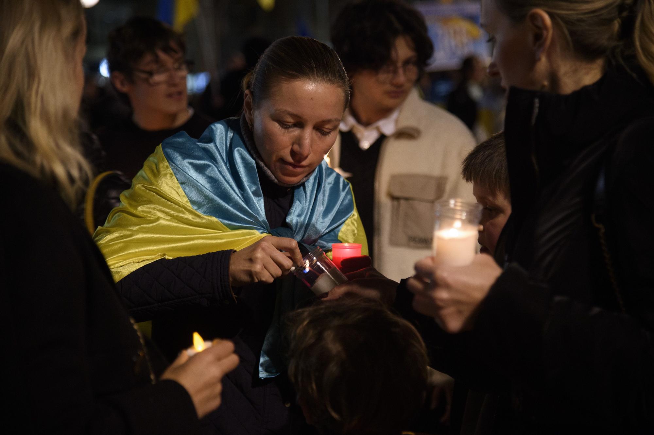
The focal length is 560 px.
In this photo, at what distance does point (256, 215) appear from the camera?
208 cm

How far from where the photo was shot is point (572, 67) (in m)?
1.47

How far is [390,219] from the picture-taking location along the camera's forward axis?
3672 millimetres

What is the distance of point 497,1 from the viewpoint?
60.7 inches

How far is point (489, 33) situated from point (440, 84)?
569 inches

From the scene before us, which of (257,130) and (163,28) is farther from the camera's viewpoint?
(163,28)

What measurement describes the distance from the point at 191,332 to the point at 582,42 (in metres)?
1.58

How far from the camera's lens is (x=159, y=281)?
6.27ft

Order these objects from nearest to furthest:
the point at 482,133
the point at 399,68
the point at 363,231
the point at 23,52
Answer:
the point at 23,52
the point at 363,231
the point at 399,68
the point at 482,133

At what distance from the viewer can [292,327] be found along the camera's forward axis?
1863 mm

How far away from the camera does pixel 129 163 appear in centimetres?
354

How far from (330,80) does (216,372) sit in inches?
45.4

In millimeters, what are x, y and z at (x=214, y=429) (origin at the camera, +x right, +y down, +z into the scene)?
(-388, 729, 1916)

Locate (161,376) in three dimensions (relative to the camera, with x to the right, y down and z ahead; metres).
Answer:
(-0.40, 0.38, 1.33)

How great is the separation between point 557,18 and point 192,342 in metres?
1.60

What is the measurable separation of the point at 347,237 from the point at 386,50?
1.71 metres

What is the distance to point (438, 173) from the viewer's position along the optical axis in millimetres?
3686

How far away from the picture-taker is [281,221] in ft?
7.22

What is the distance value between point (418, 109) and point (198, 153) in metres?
2.08

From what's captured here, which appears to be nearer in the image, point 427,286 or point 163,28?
point 427,286

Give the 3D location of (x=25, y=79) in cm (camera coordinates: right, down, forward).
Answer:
(-61, -28, 112)

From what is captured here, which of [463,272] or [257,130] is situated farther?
[257,130]

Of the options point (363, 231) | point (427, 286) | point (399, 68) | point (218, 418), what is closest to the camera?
point (427, 286)
